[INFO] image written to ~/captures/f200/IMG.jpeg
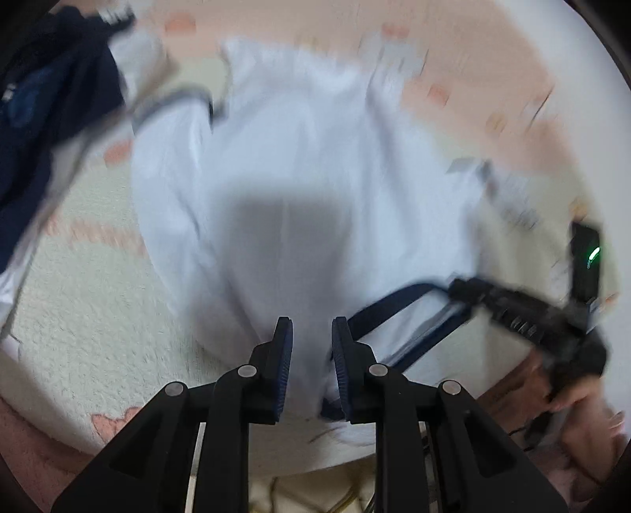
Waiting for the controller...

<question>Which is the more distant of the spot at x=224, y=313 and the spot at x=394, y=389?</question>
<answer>spot at x=224, y=313</answer>
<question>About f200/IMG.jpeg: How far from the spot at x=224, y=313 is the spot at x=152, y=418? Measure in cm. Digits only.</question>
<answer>11.7</answer>
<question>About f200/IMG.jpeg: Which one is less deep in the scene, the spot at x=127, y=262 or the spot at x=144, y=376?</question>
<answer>spot at x=144, y=376</answer>
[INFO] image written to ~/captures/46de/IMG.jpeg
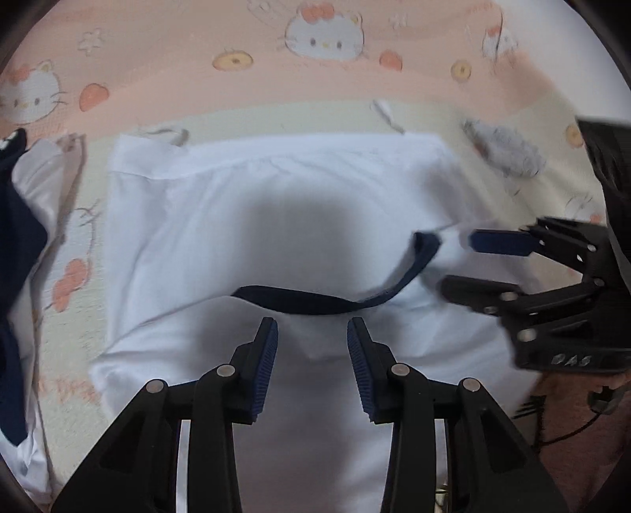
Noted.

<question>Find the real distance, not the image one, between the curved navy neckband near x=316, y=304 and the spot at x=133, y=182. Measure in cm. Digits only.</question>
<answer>20.1</answer>
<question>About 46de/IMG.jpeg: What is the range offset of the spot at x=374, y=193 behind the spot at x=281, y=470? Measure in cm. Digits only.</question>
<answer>10.1</answer>
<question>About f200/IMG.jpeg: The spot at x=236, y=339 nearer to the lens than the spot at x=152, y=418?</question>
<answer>Nope.</answer>
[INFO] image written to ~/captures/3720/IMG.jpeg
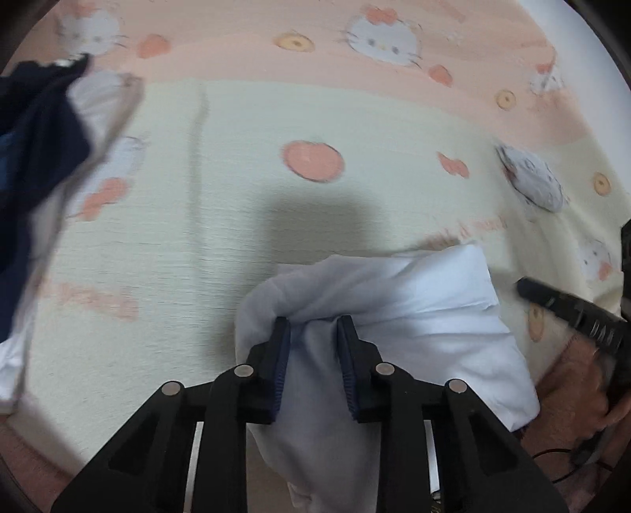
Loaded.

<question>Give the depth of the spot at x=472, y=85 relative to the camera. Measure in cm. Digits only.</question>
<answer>35.7</answer>
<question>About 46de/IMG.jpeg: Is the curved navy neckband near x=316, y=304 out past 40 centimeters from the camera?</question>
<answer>Nope.</answer>
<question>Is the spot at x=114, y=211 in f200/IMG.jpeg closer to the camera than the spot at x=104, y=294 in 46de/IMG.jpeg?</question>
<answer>Nope.</answer>
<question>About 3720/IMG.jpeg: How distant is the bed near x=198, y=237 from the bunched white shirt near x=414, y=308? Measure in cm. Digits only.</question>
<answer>14.0</answer>
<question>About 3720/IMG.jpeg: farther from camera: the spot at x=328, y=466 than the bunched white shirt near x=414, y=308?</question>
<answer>Nope.</answer>
